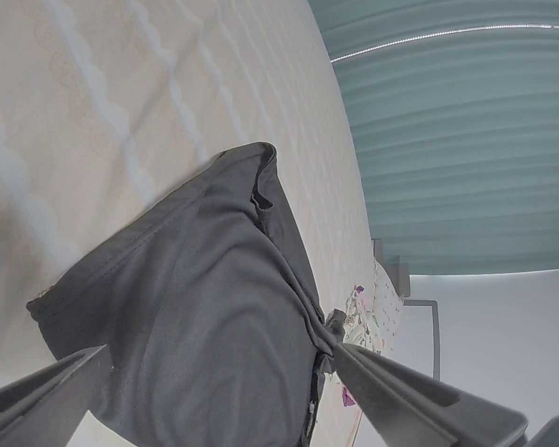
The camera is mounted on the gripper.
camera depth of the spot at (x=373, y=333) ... 73.2 cm
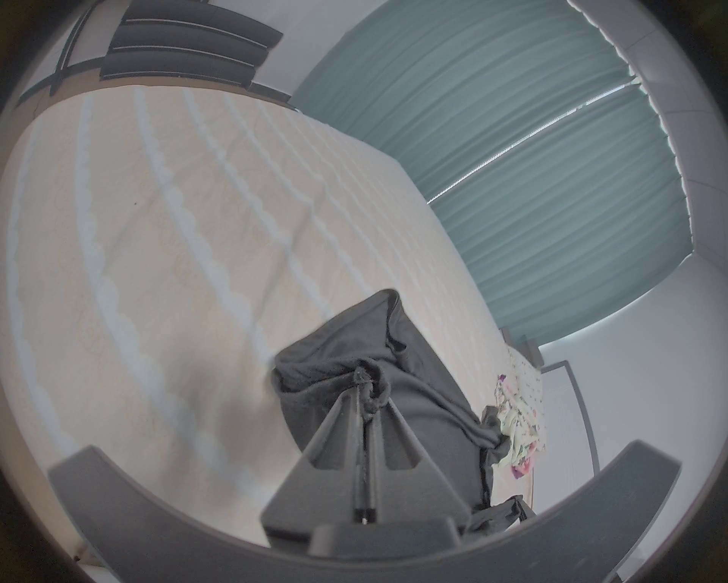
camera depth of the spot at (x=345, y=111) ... 131.9 cm
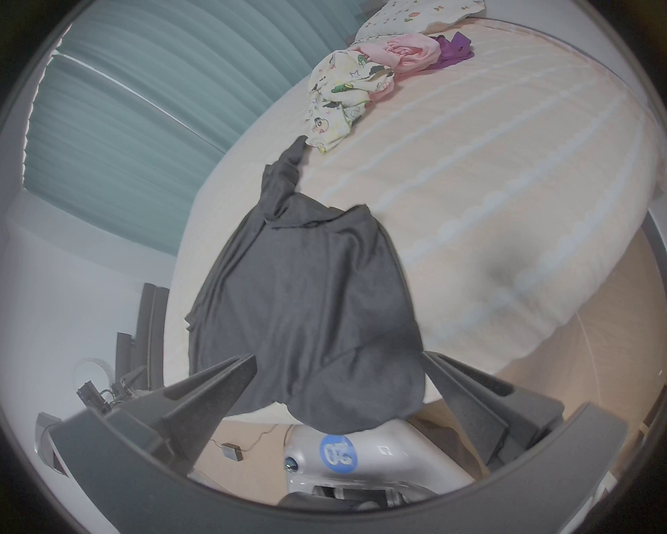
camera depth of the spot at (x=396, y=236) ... 18.5 cm
